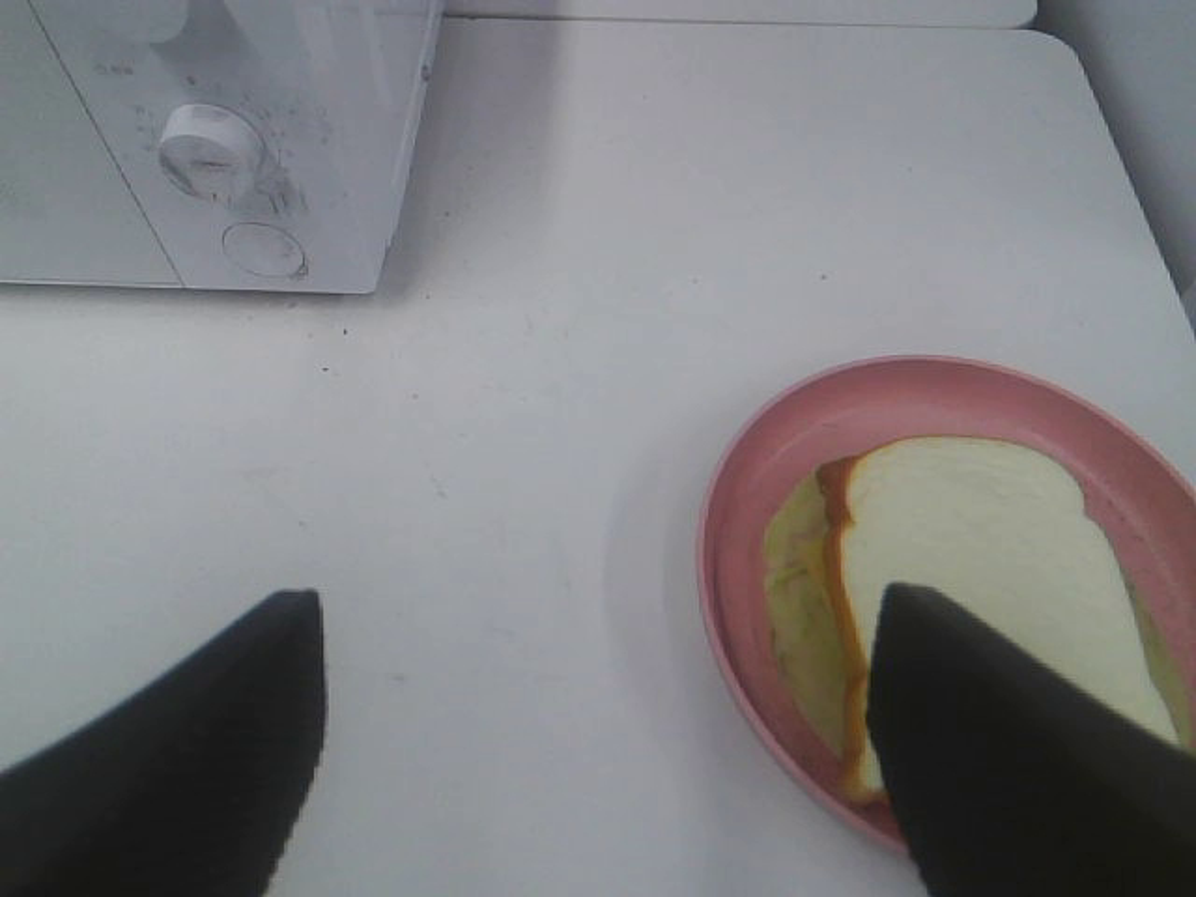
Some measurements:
Tell me the coordinates of the round white knob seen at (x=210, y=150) in the camera's frame of reference, where the axes are x right, y down, z forward, in metres.

[-0.147, -0.099, 0.358]

Along the camera axes (x right, y down, z forward), how far is the round button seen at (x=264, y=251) from the camera in each direction? Give signed values in metres.

[-0.152, -0.073, 0.429]

